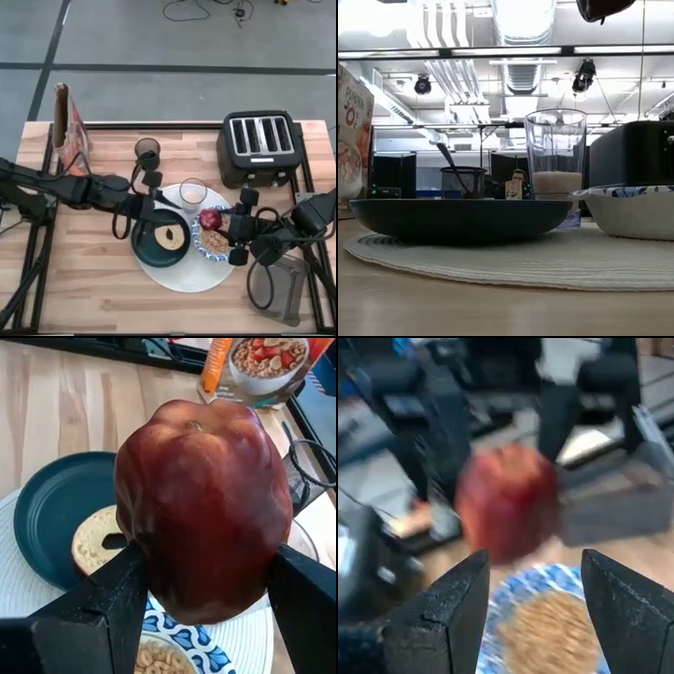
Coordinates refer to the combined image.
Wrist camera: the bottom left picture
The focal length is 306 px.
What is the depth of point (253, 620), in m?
0.381
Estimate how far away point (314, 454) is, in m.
0.632
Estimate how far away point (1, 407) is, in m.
0.434
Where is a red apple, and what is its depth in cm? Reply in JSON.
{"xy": [203, 506], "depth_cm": 8.0}
